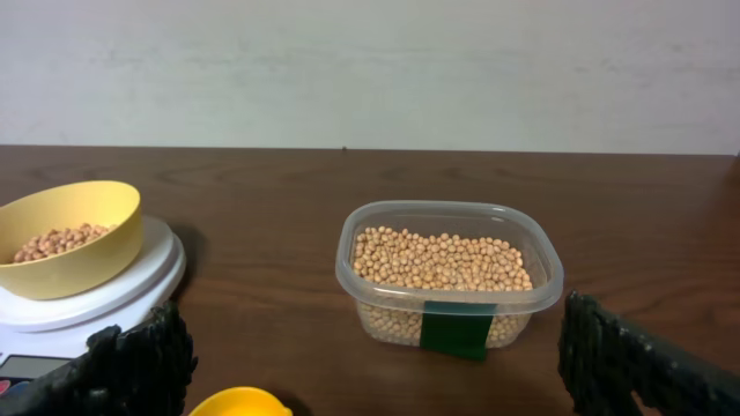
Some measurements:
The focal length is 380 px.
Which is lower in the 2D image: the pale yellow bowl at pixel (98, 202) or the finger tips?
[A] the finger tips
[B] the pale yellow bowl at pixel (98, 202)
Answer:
[A]
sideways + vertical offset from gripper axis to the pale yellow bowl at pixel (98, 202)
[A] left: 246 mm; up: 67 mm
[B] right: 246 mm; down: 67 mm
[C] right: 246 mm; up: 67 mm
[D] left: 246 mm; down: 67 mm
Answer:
[D]
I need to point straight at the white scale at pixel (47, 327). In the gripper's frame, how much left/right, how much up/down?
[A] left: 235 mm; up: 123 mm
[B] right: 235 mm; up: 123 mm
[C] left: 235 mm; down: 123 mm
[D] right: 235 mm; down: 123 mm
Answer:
[C]
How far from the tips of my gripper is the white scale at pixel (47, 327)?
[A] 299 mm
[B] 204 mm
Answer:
[A]
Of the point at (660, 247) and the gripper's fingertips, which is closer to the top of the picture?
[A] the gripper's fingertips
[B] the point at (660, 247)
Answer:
[B]
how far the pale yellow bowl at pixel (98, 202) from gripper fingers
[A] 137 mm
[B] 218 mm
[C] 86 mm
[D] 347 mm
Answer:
[D]
